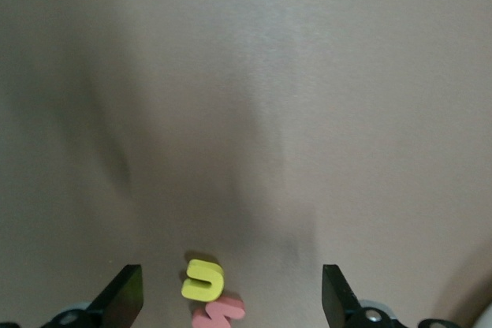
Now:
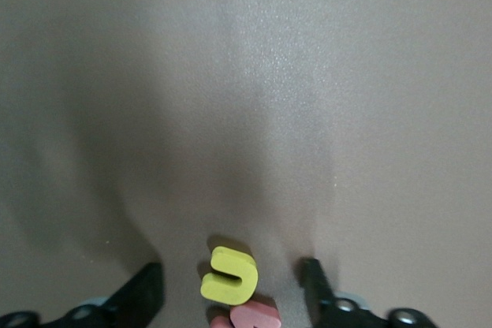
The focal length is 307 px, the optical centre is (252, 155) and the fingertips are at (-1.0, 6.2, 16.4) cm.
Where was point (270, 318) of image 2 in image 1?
[236, 308]
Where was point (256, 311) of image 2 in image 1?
[225, 304]
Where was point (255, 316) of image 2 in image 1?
[224, 308]
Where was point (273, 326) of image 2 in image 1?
[239, 314]
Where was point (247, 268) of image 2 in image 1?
[215, 275]
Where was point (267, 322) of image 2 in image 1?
[234, 312]
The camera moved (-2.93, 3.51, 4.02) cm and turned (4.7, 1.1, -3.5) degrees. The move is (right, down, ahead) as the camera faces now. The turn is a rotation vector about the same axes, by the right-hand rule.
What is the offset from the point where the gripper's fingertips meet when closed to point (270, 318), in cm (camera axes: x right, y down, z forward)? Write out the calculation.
Same point in image 1: (236, 308)
Lens distortion: small
Corrected for the turn = (236, 308) rotated by (-4.7, -1.1, 3.5) degrees = (219, 340)
Disparity in x = 219 - 270 = -51 px
Pixels from centre = 219 - 252 = -33 px
Depth = (focal length * move right - pixels from centre * move ahead) / disparity = (307 * (-2.93) - (-33) * 4.02) / (-51) = (-899.51 - (-132.66)) / (-51) = -766.85 / (-51) = 15.0 cm
Right of the camera = (x - centre x) * depth / focal length = (270 - 252) * 15.0 / 307 = 0.9 cm
Down from the camera = (y - centre y) * depth / focal length = (318 - 155) * 15.0 / 307 = 8.0 cm
From the fingertips = (right, down, depth) - fingertips = (0.9, 8.0, 15.0) - (-1.0, 6.2, 16.4) = (1.9, 1.8, -1.4) cm
Is that point where the fingertips would close? maybe
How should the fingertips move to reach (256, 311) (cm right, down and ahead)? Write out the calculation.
Same point in image 1: (225, 304)
Lens distortion: small
Corrected for the turn = (225, 304) rotated by (-4.7, -1.1, 3.5) degrees = (207, 335)
Disparity in x = 207 - 256 = -49 px
Pixels from centre = 207 - 252 = -45 px
Depth = (focal length * move right - pixels from centre * move ahead) / disparity = (307 * (-2.93) - (-45) * 4.02) / (-49) = (-899.51 - (-180.9)) / (-49) = -718.61 / (-49) = 14.7 cm
Right of the camera = (x - centre x) * depth / focal length = (256 - 252) * 14.7 / 307 = 0.2 cm
Down from the camera = (y - centre y) * depth / focal length = (311 - 155) * 14.7 / 307 = 7.5 cm
From the fingertips = (right, down, depth) - fingertips = (0.2, 7.5, 14.7) - (-1.0, 6.2, 16.4) = (1.2, 1.3, -1.7) cm
Is that point where the fingertips would close? maybe
